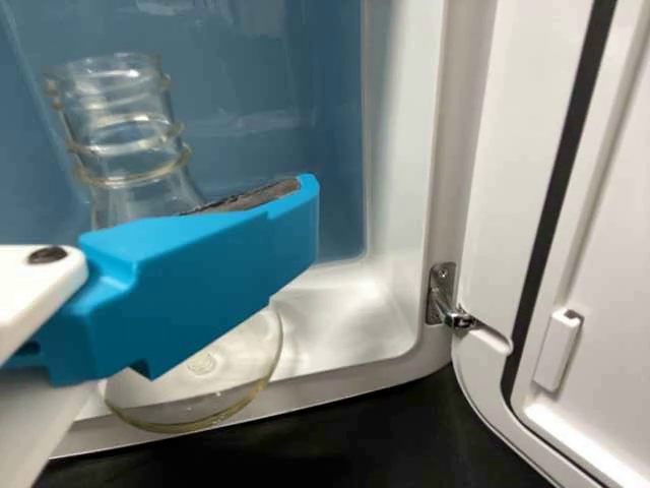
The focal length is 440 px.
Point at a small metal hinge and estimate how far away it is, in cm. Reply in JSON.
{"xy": [441, 309], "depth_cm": 19.6}
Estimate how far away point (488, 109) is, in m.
0.14
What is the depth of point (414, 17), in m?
0.16
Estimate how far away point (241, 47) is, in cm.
31.2
